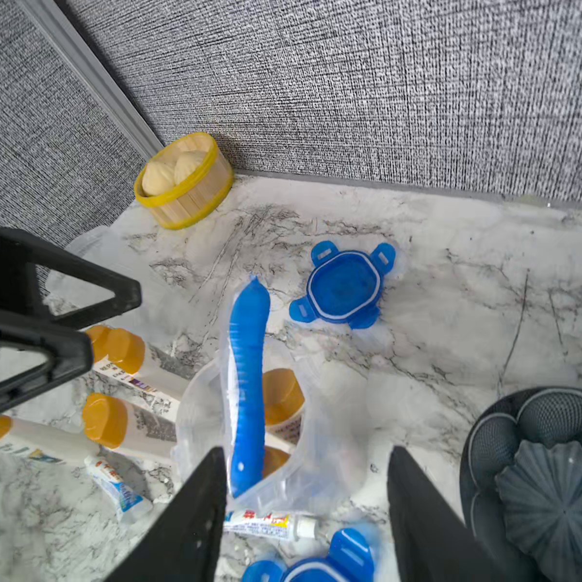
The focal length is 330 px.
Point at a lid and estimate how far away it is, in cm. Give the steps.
Location: (104, 415)
Edge pixels: (82, 414), (126, 426)
Span in the image = √((126 - 82)² + (426 - 414)²) = 46 px
Real span ≈ 3.3 cm
Depth = focal length · real span / span in the image = 330 · 3.3 / 46 = 23.7 cm
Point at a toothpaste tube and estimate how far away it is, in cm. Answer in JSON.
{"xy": [133, 506], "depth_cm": 31.0}
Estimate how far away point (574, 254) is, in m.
0.296
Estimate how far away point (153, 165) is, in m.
0.576
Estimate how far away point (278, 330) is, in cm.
37.4
